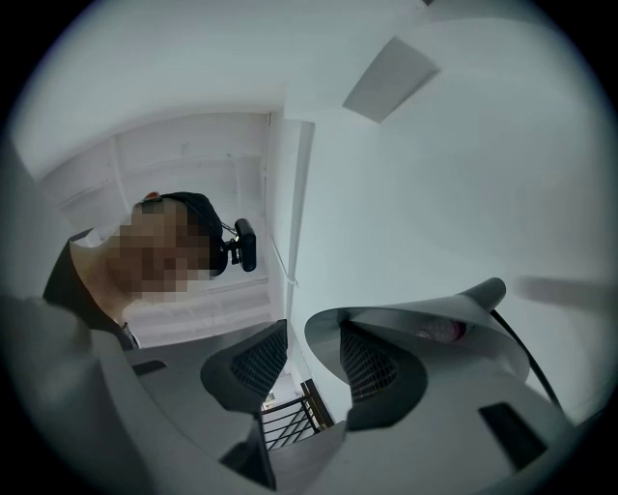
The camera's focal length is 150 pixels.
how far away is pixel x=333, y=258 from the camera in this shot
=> About 65.9 centimeters.
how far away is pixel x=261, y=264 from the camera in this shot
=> About 244.9 centimeters.
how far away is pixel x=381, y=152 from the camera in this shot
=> About 33.9 centimeters.
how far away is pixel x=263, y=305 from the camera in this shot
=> About 323.0 centimeters.
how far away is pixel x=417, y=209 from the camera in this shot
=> About 29.0 centimeters.
